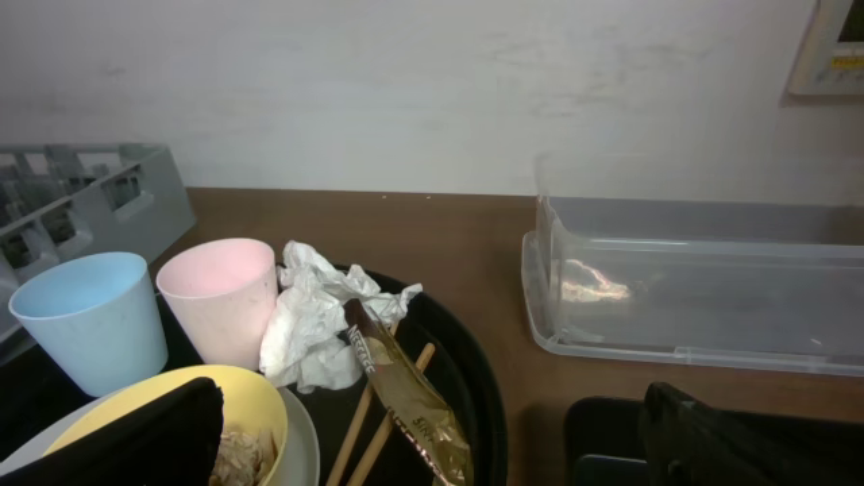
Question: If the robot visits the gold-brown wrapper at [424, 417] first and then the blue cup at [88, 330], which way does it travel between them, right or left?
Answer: Left.

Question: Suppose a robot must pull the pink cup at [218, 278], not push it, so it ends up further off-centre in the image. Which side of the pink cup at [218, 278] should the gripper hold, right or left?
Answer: Left.

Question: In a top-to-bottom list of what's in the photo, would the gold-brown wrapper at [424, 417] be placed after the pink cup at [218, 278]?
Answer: Yes.

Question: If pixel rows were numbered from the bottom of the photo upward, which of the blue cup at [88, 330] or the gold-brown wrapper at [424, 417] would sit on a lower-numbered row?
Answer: The gold-brown wrapper.

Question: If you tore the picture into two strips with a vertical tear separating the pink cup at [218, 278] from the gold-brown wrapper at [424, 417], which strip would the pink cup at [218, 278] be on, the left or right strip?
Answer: Left.

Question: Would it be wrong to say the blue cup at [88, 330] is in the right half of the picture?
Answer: Yes.

